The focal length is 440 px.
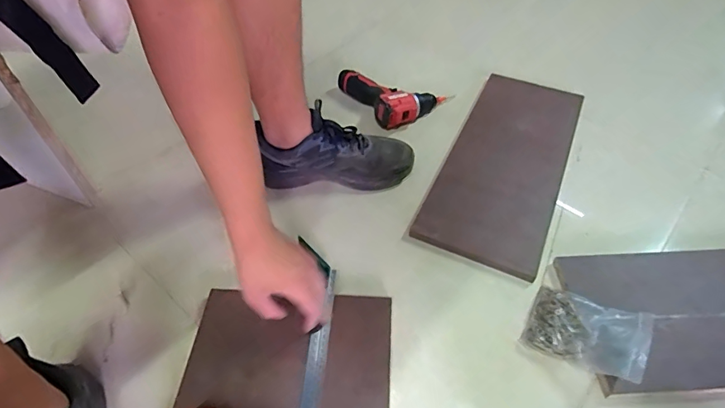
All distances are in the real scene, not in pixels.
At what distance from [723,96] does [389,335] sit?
3.951 feet

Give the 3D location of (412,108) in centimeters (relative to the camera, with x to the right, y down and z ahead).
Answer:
(9.7, -18.7, 85.8)

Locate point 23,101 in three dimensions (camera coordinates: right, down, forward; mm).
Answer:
(-462, -139, 597)

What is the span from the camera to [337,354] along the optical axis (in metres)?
0.58

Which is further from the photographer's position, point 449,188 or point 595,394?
point 449,188

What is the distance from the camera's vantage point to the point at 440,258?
2.253 ft

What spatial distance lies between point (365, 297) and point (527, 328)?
22.9 centimetres

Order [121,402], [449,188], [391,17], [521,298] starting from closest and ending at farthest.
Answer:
[121,402], [521,298], [449,188], [391,17]

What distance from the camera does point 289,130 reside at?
0.69m

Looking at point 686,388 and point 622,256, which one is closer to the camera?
point 686,388

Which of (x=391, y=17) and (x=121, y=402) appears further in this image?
(x=391, y=17)

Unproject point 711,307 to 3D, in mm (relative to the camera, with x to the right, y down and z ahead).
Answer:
(497, 147, 623)

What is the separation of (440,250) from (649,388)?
1.041 ft

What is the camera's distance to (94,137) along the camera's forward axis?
87.7 cm

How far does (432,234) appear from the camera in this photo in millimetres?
702

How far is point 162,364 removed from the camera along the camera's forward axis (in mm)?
580

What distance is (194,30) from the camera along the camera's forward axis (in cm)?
37.5

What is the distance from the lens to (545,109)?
886mm

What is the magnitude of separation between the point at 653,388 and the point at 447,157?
45.0cm

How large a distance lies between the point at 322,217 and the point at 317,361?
0.755 feet

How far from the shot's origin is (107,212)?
753 mm

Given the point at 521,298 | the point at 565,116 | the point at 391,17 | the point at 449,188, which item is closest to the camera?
the point at 521,298

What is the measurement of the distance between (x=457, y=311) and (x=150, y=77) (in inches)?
30.47
